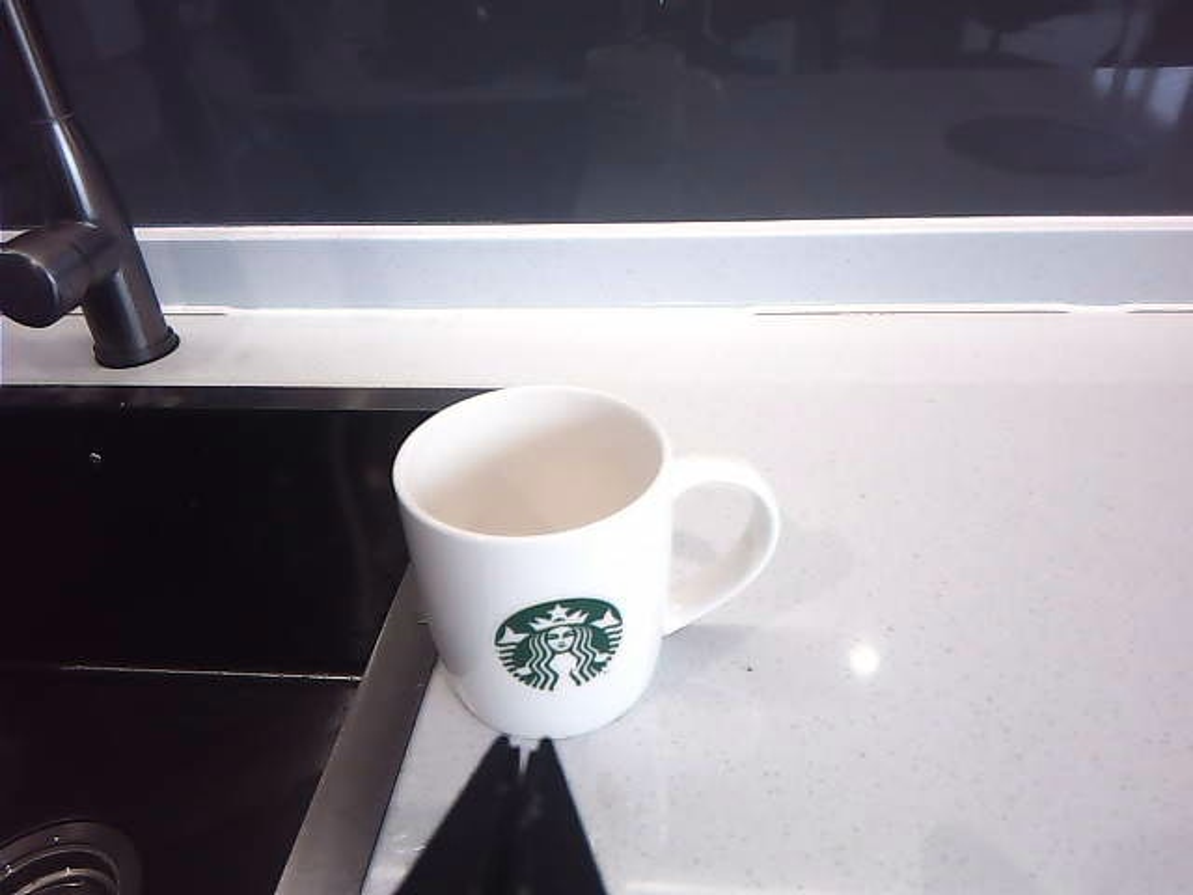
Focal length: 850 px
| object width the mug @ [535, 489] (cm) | 10.4 |
